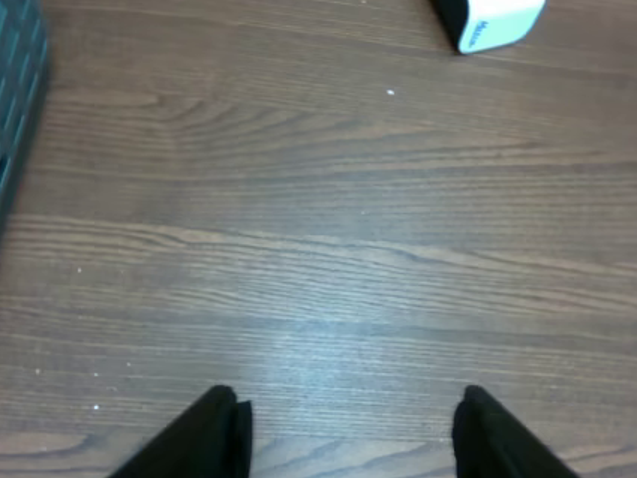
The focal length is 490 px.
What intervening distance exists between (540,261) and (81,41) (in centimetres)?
46.5

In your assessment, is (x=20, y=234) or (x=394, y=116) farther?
(x=394, y=116)

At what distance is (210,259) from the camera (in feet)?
1.318

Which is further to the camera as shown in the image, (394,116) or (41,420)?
(394,116)

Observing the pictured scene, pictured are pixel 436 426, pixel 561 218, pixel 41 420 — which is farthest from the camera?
pixel 561 218

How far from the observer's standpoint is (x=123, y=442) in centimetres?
35.3

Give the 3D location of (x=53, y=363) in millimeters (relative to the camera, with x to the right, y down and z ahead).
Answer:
(-195, 92, 363)

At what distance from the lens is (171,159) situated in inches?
16.69

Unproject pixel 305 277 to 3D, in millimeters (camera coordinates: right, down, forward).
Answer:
(-11, 33, 409)

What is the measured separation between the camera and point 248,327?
390 millimetres

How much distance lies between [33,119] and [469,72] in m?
0.408

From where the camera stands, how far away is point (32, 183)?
40.1 centimetres

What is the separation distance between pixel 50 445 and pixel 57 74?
30.6cm

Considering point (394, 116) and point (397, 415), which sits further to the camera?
point (394, 116)

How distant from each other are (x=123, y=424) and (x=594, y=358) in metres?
0.394

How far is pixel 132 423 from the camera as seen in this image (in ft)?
1.175

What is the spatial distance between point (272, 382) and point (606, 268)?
1.077ft

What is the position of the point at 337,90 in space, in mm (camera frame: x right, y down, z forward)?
(19, -143, 469)

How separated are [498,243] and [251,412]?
0.262 metres

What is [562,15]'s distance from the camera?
1.776 ft

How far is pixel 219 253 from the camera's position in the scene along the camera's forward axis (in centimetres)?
40.5

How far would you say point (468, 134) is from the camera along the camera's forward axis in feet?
1.558

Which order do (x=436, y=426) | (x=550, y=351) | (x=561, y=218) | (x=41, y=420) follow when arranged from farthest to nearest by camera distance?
1. (x=561, y=218)
2. (x=550, y=351)
3. (x=436, y=426)
4. (x=41, y=420)
